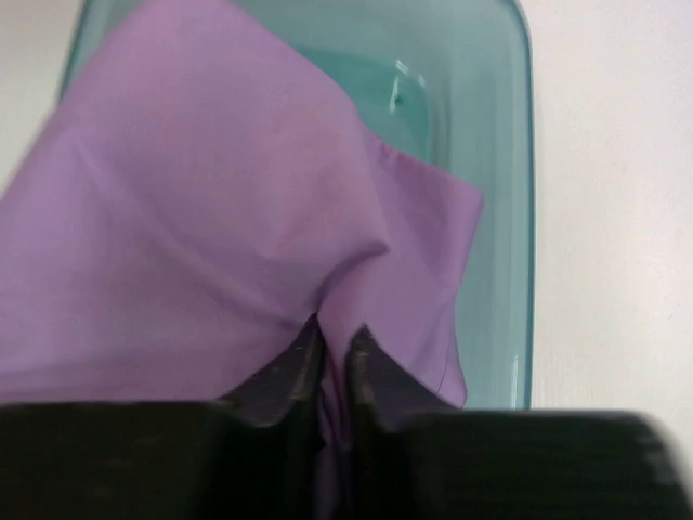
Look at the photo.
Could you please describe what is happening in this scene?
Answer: A gripper is pinching a piece of fabric and holding it up in front of the camera. Behind it, a see-through container rests on a pale surface.
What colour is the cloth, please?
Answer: The cloth is purple.
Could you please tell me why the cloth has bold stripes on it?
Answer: It has no stripes; it's plain.
I want to know how far pixel (x=377, y=226) is from pixel (x=606, y=389). I need it in centimeters. Reply in plain English.
Answer: 25.7 centimeters or so.
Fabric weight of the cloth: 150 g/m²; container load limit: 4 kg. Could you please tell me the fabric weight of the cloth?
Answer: 150 g/m²
Estimate how far from the lens the point located at (x=195, y=217) is. I need it in centimeters. Reply in plain English.
Answer: Estimated at 17.3 centimeters.
